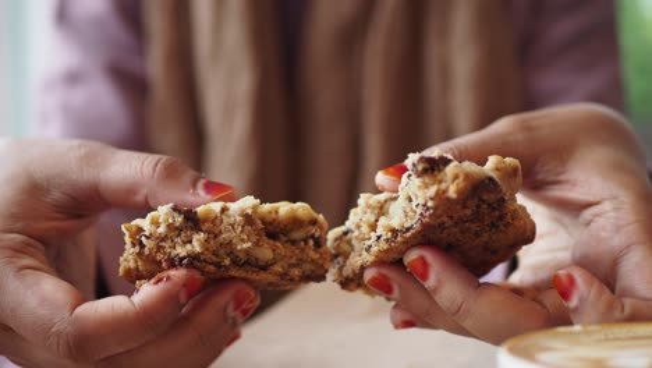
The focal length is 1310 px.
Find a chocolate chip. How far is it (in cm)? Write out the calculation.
Position in the image: (429, 165)
Endpoints: (410, 169), (452, 159)
Size in the image = sqrt((452 - 410)^2 + (169 - 159)^2) = 43 px
Physical size: about 1.5 cm
Depth = focal length * physical size / size in the image = 1310 * 1.5 / 43 = 45.7 cm
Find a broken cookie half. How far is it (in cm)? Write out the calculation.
Position in the image: (229, 244)
Endpoints: (126, 241), (323, 244)
Size in the image = sqrt((323 - 126)^2 + (244 - 241)^2) = 197 px
Physical size: about 7.2 cm
Depth = focal length * physical size / size in the image = 1310 * 7.2 / 197 = 47.9 cm
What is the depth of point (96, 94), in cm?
70.6
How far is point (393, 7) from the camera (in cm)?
70.1
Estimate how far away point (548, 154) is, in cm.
53.4
